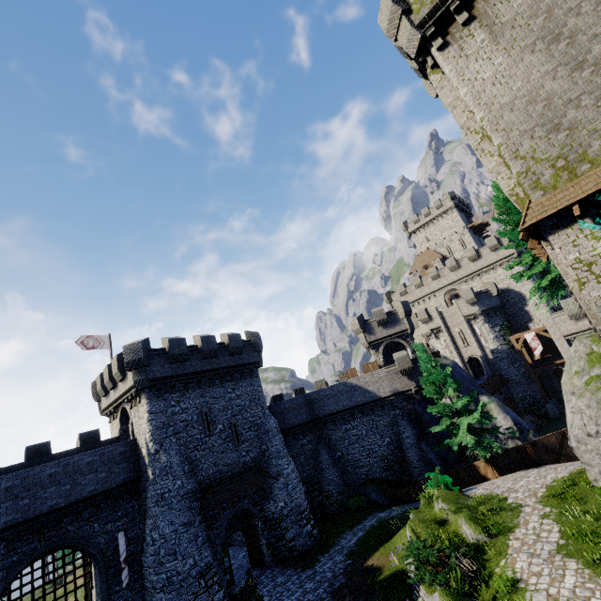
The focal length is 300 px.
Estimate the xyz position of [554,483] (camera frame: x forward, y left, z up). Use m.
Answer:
(15.05, -12.72, -9.15)

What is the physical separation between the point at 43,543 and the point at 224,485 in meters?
10.1

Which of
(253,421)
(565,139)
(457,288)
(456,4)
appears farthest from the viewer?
(457,288)

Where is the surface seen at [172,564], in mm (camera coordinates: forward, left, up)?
(17062, 7278, -15010)

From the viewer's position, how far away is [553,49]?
37.7ft

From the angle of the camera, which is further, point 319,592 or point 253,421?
point 253,421

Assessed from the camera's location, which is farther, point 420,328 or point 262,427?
point 420,328

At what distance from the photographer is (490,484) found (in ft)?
60.4

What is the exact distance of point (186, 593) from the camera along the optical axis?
16.8m

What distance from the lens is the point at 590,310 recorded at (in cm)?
1108

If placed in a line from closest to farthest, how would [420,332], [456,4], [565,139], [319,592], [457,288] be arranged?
[565,139] → [456,4] → [319,592] → [457,288] → [420,332]

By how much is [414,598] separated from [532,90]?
21.6 meters

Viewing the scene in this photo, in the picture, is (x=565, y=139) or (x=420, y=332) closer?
(x=565, y=139)

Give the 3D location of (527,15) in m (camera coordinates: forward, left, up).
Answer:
(12.06, -9.10, 11.44)

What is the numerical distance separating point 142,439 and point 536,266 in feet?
94.7

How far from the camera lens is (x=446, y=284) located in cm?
4769

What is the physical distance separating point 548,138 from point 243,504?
27.0m

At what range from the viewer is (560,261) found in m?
11.7

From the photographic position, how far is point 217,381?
2459 centimetres

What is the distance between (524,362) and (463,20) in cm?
3636

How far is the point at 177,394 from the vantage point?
72.3 feet

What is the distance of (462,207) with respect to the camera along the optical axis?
199ft

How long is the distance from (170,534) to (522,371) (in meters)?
42.1
